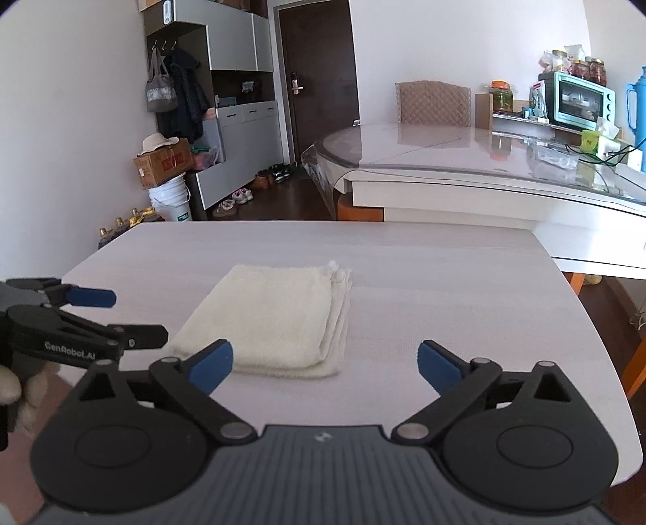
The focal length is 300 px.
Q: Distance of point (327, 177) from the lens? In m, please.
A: approx. 0.493 meters
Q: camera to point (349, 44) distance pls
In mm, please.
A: approx. 2614 millimeters
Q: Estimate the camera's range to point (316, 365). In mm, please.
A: approx. 230 millimeters
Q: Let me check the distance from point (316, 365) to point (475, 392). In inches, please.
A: approx. 6.8 inches
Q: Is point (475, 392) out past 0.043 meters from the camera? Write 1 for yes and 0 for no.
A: 1
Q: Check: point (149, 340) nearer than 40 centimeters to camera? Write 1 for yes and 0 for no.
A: 1
